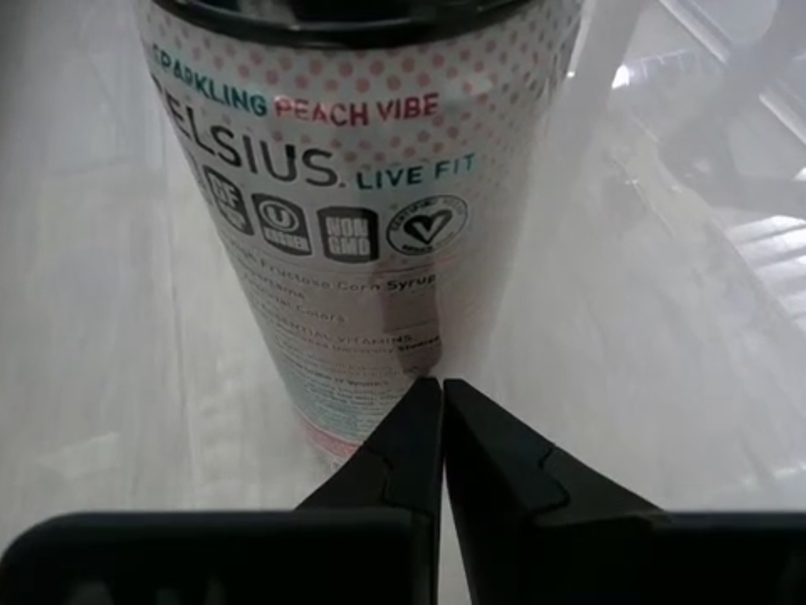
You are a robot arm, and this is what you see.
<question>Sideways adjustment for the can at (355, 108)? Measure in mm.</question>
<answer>Left by 14 mm.</answer>
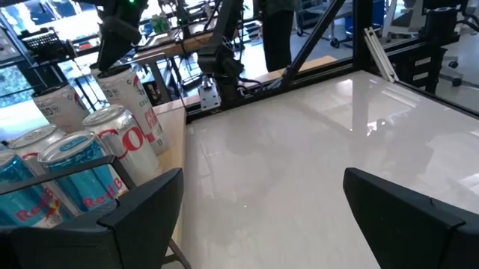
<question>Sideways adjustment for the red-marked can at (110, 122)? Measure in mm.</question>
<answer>Left by 177 mm.</answer>
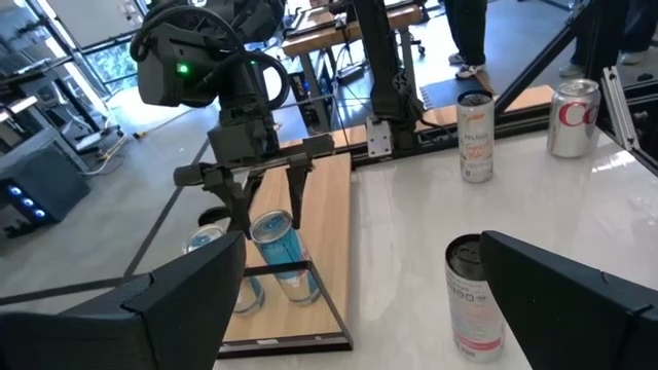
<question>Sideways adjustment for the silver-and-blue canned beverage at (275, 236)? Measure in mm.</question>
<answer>Left by 75 mm.</answer>
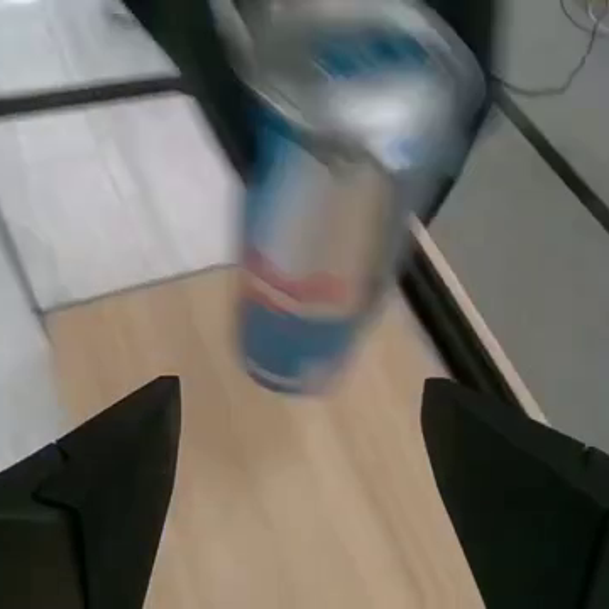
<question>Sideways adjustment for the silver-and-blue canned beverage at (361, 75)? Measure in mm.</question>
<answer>Right by 12 mm.</answer>
